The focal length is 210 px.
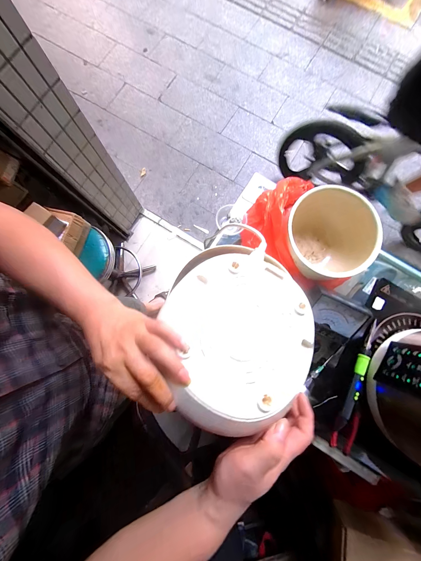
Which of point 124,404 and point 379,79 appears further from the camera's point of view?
point 379,79

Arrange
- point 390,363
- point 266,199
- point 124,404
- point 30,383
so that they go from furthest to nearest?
point 124,404 → point 266,199 → point 390,363 → point 30,383

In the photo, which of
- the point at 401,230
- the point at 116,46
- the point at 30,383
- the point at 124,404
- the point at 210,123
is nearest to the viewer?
the point at 30,383

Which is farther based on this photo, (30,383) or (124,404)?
(124,404)

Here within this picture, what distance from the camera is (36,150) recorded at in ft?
2.253

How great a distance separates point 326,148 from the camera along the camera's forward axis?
1.284m

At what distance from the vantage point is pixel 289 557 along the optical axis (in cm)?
68.1

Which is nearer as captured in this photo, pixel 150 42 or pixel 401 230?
pixel 401 230

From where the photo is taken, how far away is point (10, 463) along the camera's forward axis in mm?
230

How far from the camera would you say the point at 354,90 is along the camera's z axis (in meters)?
1.795

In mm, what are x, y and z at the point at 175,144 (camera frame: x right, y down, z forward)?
(-284, -1091, 1668)

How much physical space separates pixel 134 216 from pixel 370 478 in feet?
5.123

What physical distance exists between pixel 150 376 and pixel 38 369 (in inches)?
7.25

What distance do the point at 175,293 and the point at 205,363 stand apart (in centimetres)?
10.9

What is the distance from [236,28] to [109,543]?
3.122m

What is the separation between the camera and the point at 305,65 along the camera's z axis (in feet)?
5.846

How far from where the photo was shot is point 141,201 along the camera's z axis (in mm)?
1608

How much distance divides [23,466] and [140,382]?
18.0cm

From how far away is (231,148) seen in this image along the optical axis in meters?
1.651

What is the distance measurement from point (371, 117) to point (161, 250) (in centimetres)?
134.7

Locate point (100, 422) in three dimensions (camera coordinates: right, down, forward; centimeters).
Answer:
(-26.2, 33.9, 49.7)

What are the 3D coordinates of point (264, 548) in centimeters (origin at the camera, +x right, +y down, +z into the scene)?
(19.1, 95.2, 74.1)

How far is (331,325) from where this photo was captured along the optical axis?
436 millimetres
